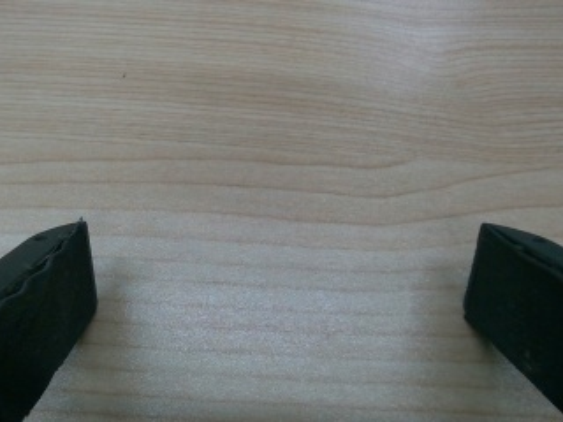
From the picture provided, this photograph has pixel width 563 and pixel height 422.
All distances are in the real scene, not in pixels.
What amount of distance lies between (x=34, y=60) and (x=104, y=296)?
0.09 m

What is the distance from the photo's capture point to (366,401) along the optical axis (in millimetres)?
88

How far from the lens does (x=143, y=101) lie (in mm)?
123

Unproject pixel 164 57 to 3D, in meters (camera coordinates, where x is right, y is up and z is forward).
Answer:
(-0.042, 0.055, 0.133)

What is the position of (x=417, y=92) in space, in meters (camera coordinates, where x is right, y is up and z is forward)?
(0.046, 0.040, 0.133)

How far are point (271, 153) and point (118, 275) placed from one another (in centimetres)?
5.6

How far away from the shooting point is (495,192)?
117 mm

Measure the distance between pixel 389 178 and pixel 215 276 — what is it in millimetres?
59

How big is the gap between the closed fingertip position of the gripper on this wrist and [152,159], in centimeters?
4.4

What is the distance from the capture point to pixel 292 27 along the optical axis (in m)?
0.14

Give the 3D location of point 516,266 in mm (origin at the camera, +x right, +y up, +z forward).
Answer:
(43, -10, 75)

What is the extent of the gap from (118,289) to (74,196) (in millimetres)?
32

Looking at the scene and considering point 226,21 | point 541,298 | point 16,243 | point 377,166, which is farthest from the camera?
point 226,21

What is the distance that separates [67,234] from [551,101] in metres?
0.15

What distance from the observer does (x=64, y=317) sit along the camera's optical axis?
68 mm

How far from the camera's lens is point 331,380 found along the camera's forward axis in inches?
3.53

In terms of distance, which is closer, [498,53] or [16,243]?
[16,243]

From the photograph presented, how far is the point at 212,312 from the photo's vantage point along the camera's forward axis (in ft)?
0.31

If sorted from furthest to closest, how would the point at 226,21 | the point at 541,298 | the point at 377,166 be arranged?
1. the point at 226,21
2. the point at 377,166
3. the point at 541,298

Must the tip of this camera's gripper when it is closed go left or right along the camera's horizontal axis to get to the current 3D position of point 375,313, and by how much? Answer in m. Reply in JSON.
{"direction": "right", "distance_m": 0.025}

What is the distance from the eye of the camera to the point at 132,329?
9.0 cm

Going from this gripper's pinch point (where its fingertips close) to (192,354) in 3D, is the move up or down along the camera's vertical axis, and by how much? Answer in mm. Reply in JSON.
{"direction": "down", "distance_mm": 28}

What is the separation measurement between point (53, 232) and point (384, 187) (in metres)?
0.09

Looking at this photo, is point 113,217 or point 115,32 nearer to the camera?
point 113,217

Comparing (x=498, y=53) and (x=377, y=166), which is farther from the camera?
(x=498, y=53)

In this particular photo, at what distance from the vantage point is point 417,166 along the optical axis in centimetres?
11.9

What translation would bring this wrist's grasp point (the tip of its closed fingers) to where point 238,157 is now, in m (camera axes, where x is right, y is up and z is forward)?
(-0.011, 0.023, 0.003)
